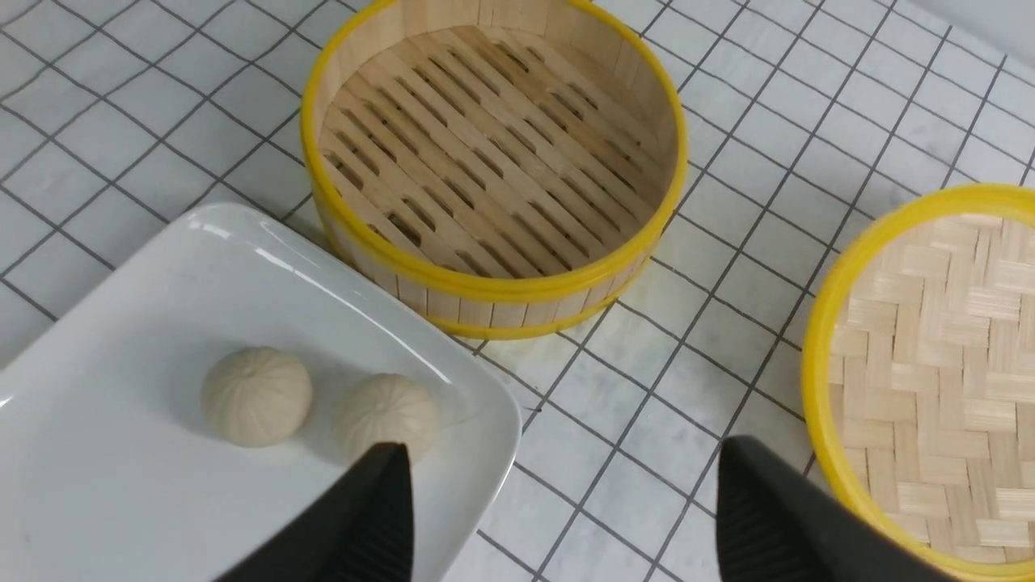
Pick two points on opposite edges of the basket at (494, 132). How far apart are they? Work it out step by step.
True span: about 20.9 cm
Edges: (308, 169), (685, 169)
Span in pixels = 685 - 308 = 377 px
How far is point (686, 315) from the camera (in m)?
0.45
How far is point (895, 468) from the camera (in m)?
0.41
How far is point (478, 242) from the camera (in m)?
0.43
